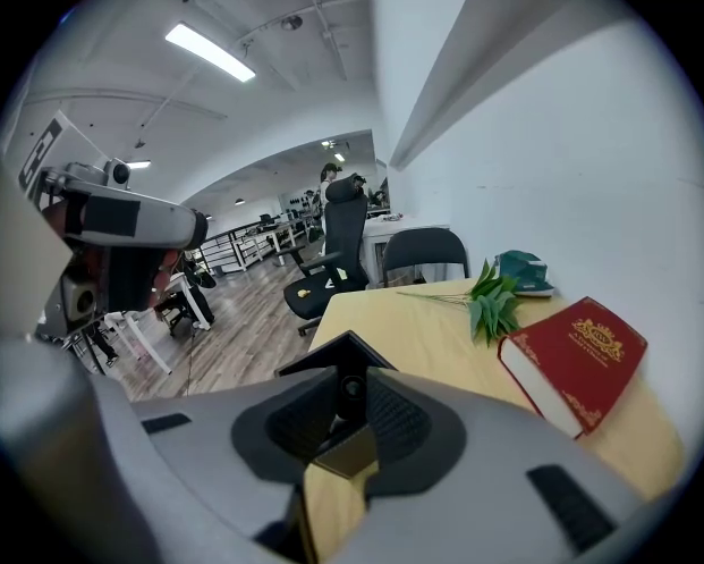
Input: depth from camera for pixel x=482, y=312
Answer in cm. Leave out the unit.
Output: 26.2
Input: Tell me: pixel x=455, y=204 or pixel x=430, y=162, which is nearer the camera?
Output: pixel x=455, y=204
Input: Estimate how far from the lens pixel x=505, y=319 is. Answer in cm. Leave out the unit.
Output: 23.9
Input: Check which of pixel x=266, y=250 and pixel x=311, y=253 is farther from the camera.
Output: pixel x=266, y=250
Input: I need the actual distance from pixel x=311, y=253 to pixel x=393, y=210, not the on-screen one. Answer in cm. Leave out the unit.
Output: 221.7
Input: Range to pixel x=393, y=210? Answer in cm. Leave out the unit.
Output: 299.5
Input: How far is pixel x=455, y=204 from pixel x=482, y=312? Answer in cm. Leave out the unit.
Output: 89.3
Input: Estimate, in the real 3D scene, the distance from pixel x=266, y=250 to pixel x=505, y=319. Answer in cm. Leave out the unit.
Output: 564.8
